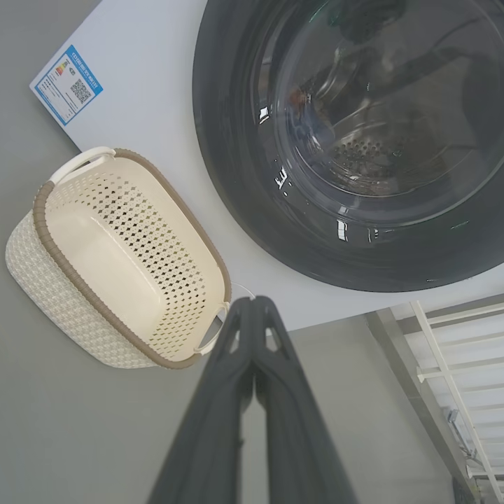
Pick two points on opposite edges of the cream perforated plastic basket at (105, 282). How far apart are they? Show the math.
Real size ≈ 23.5 cm
Opposite edges: (55, 323), (191, 214)
Size in pixels = √((191 − 55)² + (323 − 214)²) = 174 px
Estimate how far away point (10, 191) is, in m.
0.448
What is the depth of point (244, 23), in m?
0.363
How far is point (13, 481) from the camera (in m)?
0.347
